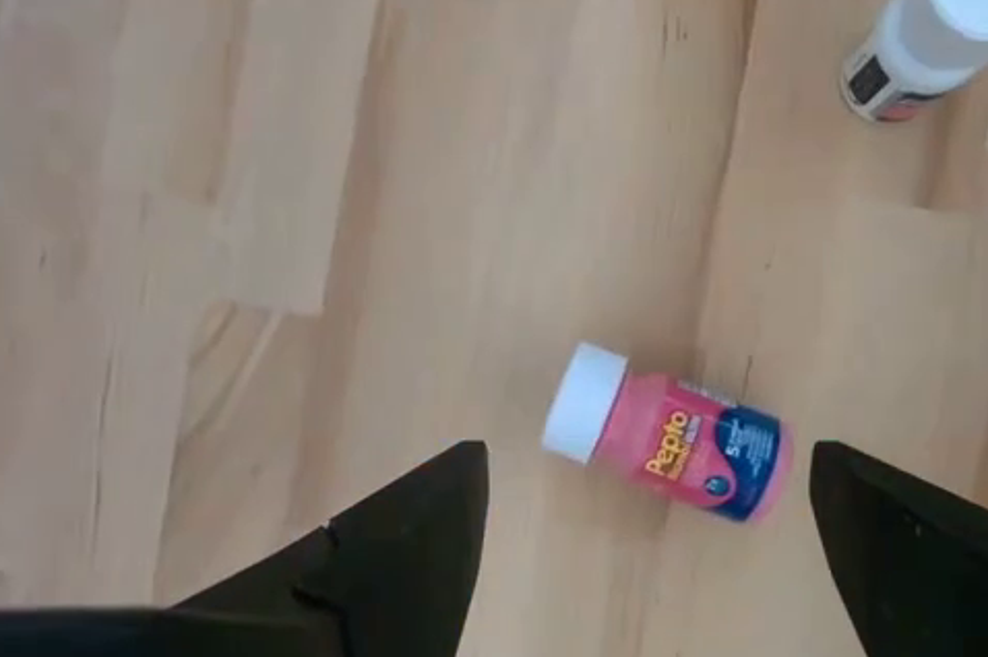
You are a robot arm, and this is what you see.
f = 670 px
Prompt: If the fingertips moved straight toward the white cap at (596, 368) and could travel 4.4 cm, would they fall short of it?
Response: yes

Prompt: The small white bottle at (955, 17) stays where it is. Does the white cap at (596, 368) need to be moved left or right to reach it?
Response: right

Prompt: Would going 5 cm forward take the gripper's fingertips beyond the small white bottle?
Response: no

